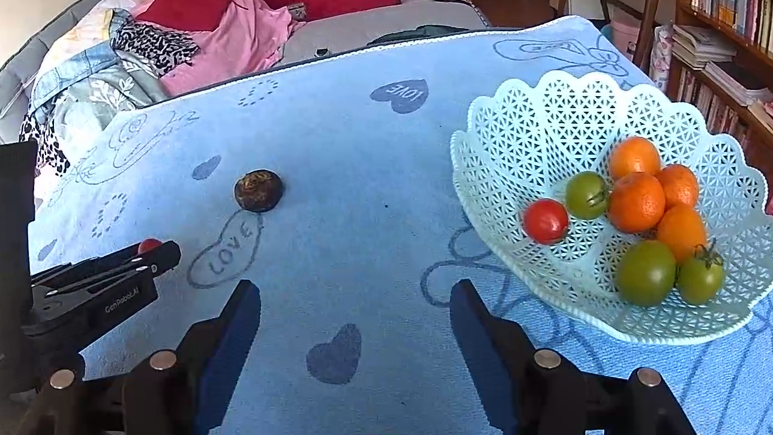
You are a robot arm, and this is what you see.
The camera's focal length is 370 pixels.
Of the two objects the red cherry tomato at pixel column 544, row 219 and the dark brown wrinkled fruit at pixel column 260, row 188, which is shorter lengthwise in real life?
red cherry tomato
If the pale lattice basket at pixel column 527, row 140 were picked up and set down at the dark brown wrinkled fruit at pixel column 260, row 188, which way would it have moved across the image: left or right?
left
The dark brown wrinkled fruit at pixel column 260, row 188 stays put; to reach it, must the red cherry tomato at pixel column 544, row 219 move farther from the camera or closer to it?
farther
